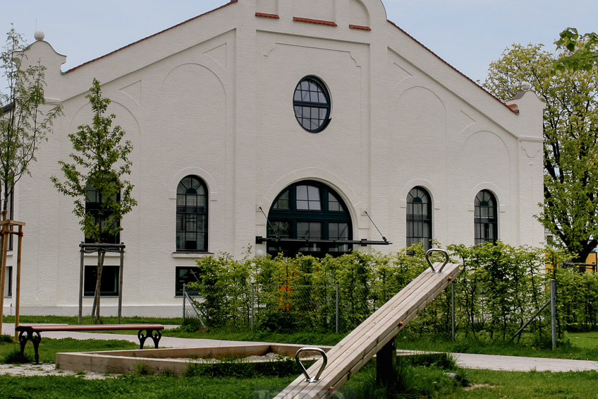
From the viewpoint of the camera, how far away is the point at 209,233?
2981 centimetres

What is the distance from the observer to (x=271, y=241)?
30726 millimetres

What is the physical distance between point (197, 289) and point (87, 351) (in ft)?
27.4

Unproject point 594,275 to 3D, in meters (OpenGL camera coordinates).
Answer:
(6.18, -1.57, -17.58)

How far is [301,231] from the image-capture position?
1243 inches

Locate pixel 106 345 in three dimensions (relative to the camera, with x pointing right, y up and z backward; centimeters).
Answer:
(-386, -292, -1697)

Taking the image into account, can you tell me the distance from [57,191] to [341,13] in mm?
13211

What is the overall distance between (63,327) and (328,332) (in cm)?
616

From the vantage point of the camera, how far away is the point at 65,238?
27.5m

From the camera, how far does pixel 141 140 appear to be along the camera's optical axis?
29.0 m

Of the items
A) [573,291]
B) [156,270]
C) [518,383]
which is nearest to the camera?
[518,383]

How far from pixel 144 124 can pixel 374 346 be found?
21862 millimetres

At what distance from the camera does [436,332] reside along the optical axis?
61.0 ft

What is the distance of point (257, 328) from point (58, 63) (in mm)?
12413

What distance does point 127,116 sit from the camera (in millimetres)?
29105

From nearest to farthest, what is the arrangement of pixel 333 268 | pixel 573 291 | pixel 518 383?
pixel 518 383 < pixel 573 291 < pixel 333 268

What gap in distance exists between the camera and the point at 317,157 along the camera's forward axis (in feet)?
105

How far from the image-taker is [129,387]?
32.7ft

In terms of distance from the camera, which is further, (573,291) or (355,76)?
(355,76)

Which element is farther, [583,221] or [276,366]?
[583,221]

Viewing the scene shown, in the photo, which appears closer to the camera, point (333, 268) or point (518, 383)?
point (518, 383)

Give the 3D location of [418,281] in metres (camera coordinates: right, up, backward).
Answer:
(1.45, -0.99, -10.20)

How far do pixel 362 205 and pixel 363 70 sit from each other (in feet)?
17.8
